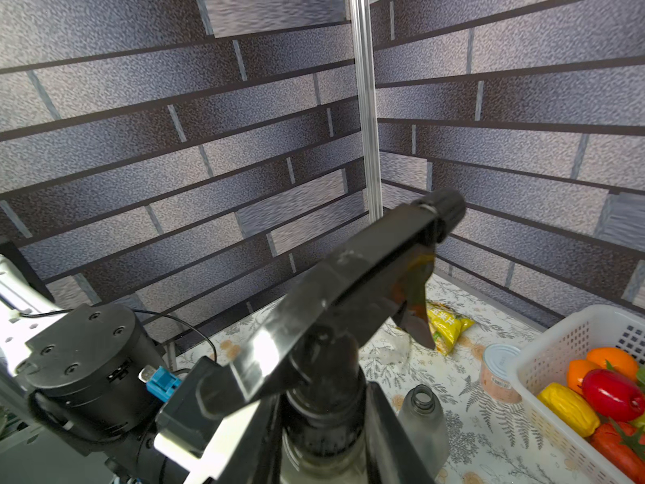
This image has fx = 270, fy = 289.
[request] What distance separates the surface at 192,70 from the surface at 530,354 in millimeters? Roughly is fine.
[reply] Approx. 798mm
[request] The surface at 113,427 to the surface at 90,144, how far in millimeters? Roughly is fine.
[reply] Approx. 540mm
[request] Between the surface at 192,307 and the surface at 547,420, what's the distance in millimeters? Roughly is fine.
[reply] Approx. 764mm
